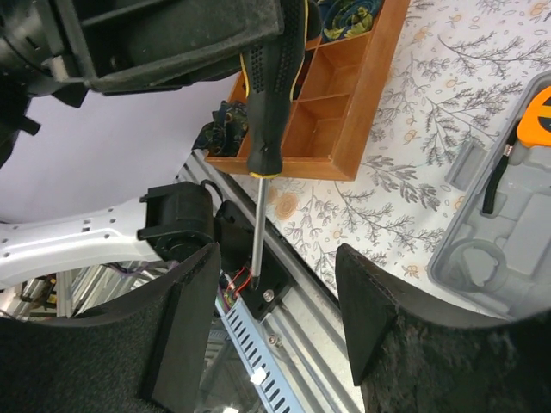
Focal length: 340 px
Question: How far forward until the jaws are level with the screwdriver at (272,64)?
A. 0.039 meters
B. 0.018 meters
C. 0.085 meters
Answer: A.

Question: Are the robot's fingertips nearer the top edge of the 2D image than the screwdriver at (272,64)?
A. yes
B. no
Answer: B.

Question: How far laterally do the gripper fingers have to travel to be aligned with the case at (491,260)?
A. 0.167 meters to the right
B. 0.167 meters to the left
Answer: A.

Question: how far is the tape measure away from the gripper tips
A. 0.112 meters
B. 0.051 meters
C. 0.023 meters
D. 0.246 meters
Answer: D.

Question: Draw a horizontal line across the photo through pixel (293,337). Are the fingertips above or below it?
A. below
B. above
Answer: B.

